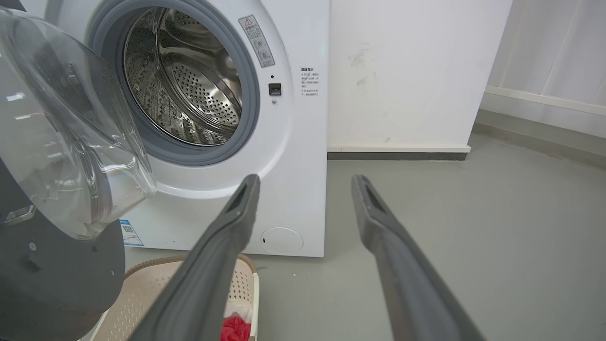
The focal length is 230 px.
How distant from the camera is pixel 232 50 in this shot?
0.396 metres

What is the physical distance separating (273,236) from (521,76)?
1.584m

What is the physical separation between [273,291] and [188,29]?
0.803 metres

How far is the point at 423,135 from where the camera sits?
1.047 meters

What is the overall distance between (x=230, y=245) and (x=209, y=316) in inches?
0.91

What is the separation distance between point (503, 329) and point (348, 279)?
0.356 metres

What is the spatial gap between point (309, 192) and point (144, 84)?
61.4cm

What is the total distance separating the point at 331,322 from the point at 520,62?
1606 mm

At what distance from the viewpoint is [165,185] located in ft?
1.864

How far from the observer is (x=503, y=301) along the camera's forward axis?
1.786 ft

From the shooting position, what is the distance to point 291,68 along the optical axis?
388mm

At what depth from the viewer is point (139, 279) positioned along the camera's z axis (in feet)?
1.637

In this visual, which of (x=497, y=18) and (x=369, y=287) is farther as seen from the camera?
(x=497, y=18)

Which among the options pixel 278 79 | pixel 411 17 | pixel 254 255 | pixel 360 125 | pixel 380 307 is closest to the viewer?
pixel 278 79

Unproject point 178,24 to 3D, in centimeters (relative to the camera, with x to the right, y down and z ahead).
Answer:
(-37.5, -44.1, 70.9)

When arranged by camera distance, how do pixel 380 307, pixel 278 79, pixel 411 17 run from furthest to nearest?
pixel 411 17
pixel 380 307
pixel 278 79

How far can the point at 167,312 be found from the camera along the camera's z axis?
5.7 centimetres

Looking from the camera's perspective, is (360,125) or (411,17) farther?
(360,125)

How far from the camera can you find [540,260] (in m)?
0.631

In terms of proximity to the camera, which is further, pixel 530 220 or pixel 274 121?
pixel 530 220

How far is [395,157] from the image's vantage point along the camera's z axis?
1.113m

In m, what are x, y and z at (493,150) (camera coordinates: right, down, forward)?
(0.983, -0.092, 1.165)

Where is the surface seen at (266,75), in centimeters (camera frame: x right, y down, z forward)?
(-6.0, -16.6, 41.7)
